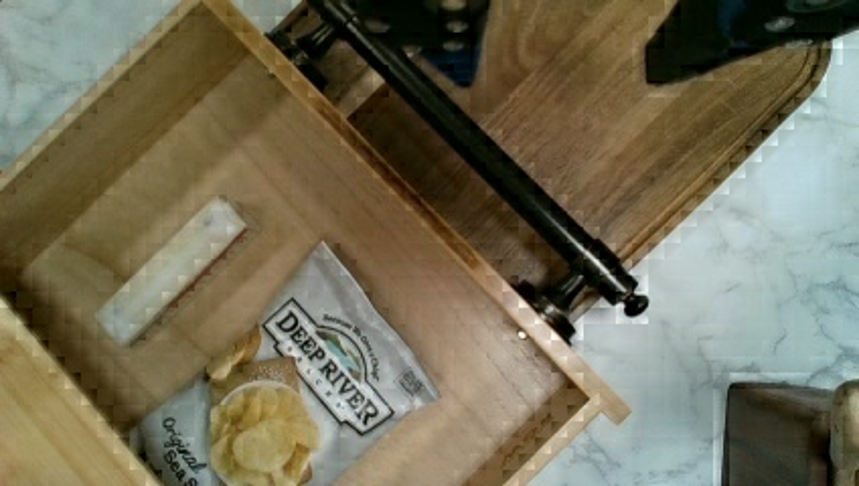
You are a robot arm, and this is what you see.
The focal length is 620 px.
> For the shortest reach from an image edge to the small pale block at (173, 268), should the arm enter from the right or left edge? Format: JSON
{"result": "left"}
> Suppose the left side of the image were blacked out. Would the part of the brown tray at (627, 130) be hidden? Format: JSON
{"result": "no"}
